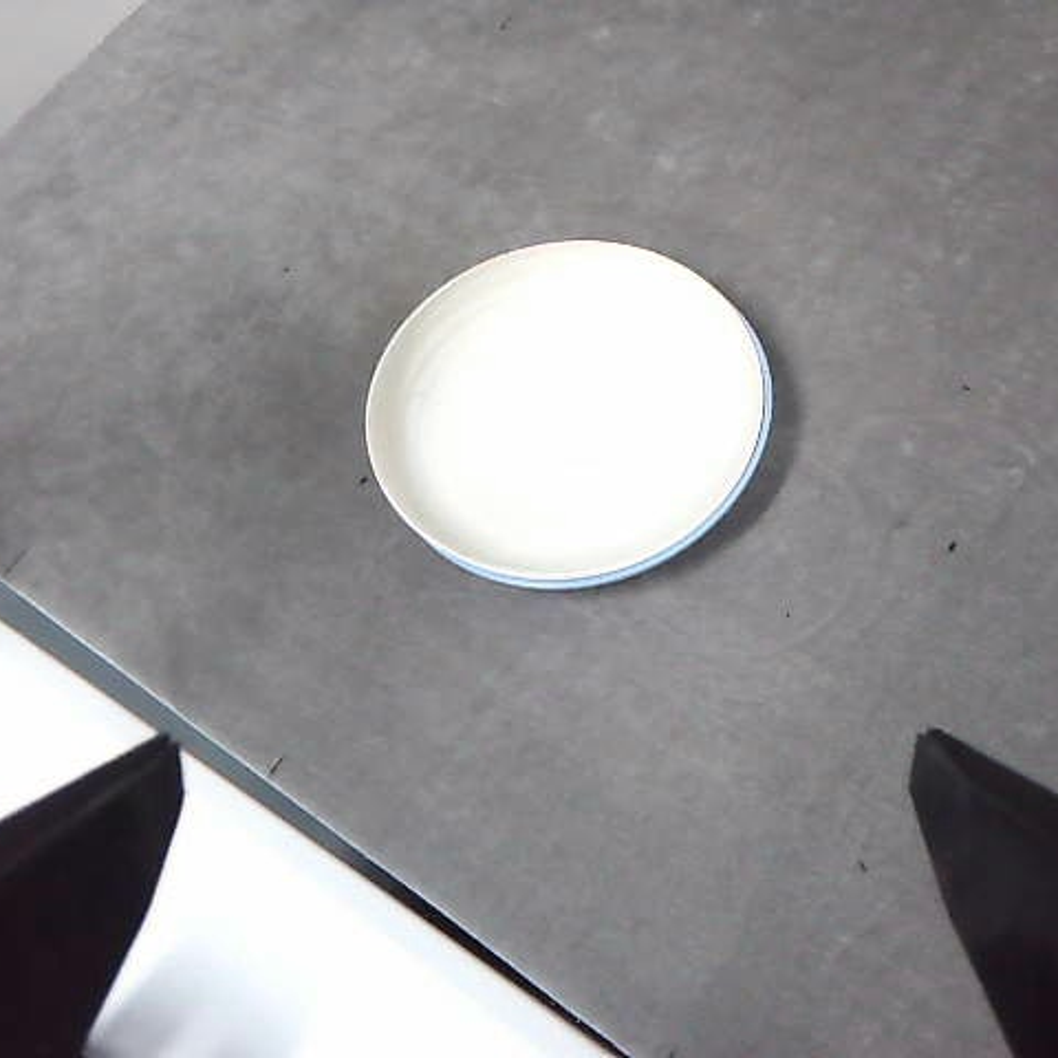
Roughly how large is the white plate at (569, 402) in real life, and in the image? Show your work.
Real size ≈ 19.6 cm
Edges: (435, 546), (701, 280)
Size in pixels = √((701 - 435)² + (546 - 280)²) = 376 px
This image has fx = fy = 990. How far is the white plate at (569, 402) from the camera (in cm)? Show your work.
Distance = focal length × real size / size in pixels = 990 × 19.6 / 376 = 51.6 cm
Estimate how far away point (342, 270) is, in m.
0.615
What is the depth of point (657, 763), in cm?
43.0
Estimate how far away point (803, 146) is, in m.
0.574
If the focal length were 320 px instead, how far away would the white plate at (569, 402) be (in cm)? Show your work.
Distance = focal length × real size / size in pixels = 320 × 19.6 / 376 = 16.7 cm
